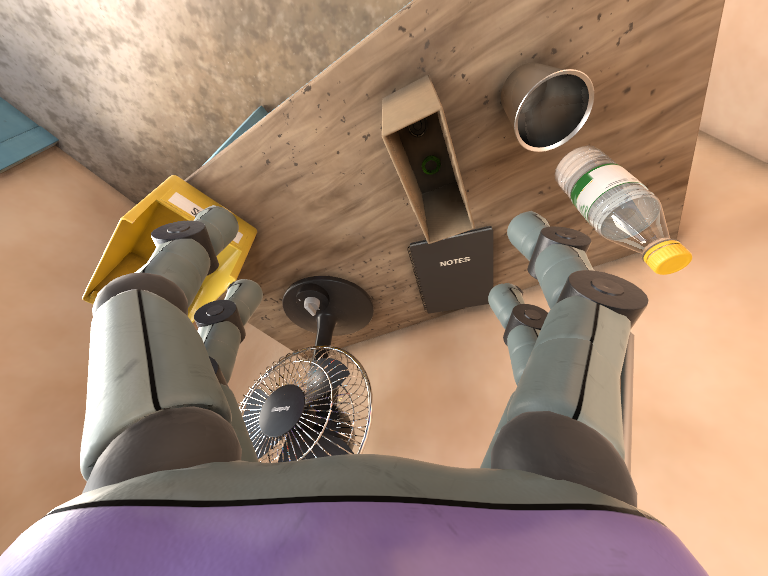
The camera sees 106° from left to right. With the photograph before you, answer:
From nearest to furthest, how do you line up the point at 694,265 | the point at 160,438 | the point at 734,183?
the point at 160,438
the point at 694,265
the point at 734,183

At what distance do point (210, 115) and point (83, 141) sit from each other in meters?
0.54

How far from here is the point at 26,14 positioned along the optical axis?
86.0 centimetres

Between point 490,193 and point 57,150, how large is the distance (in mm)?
1649

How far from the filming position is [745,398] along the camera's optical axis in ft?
1.24

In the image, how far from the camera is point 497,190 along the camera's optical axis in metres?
0.46

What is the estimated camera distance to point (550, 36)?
32.5 cm

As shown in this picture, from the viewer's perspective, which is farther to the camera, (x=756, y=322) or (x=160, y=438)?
(x=756, y=322)

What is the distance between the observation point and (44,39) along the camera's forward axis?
2.960ft

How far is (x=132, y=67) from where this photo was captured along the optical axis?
0.95 metres

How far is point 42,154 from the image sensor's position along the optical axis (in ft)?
3.58

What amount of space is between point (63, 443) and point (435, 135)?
135.9 centimetres

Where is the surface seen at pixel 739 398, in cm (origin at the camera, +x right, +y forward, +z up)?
(46.9, 38.1, -14.6)

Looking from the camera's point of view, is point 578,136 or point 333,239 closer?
point 578,136

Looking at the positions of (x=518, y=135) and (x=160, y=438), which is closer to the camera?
(x=160, y=438)

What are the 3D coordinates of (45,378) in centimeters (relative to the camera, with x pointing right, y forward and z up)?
(-106.1, 90.6, -28.4)

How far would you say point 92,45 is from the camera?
0.91 metres

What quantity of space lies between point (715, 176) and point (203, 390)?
89.4 centimetres

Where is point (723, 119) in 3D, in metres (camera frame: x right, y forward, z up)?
(0.685, 0.583, 0.340)

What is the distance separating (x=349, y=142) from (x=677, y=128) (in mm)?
449

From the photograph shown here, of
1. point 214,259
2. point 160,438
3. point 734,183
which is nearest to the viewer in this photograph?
point 160,438

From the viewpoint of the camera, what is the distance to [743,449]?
1.163 feet

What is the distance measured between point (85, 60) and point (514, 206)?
1.41 metres
